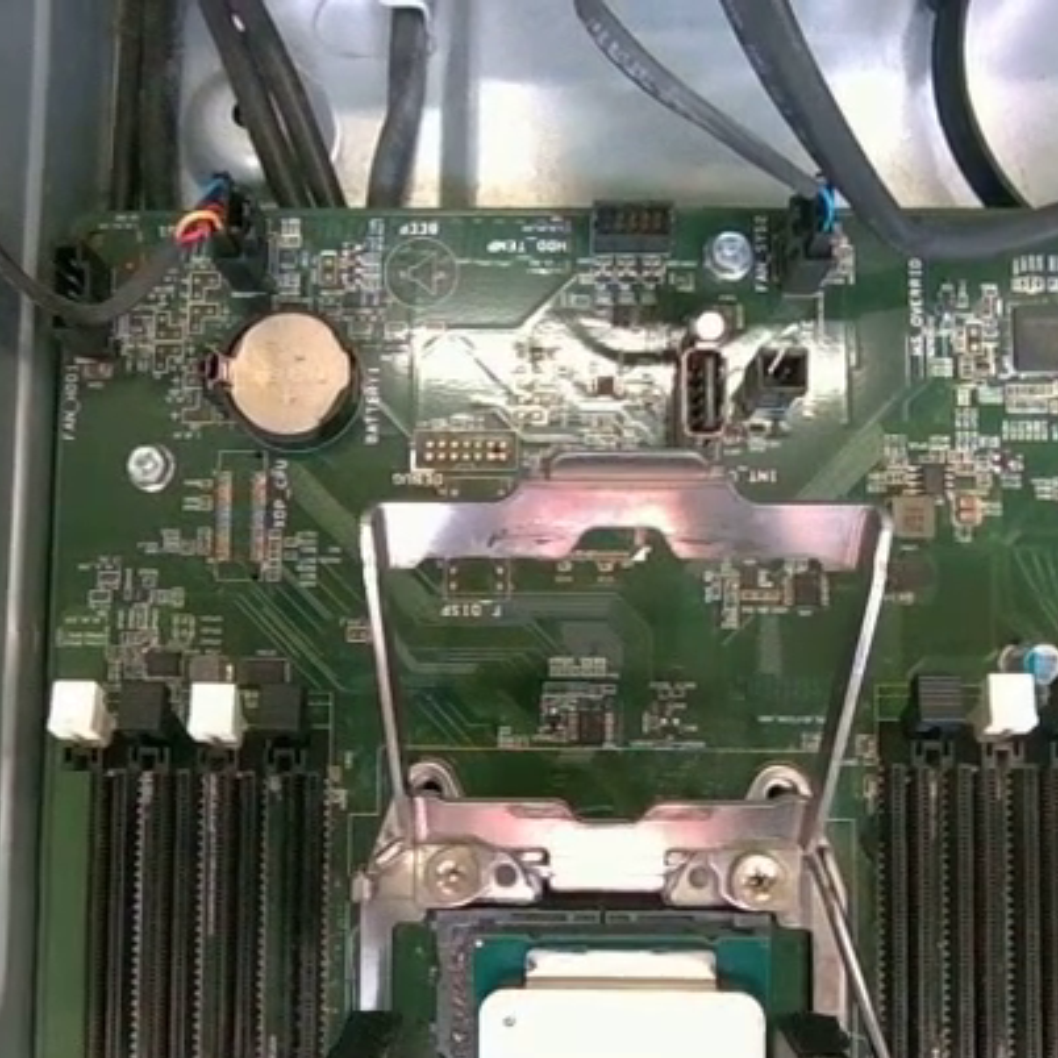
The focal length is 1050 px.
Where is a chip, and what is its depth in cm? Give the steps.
Location: (1046, 327)
Edges: (1047, 303), (1047, 372)
Span in the image = 372 - 303 = 69 px
Real span ~ 1.1 cm
Distance = focal length * real span / span in the image = 1050 * 1.1 / 69 = 16.7 cm
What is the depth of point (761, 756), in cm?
16.5
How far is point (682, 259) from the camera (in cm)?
17.1
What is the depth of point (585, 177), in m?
0.186
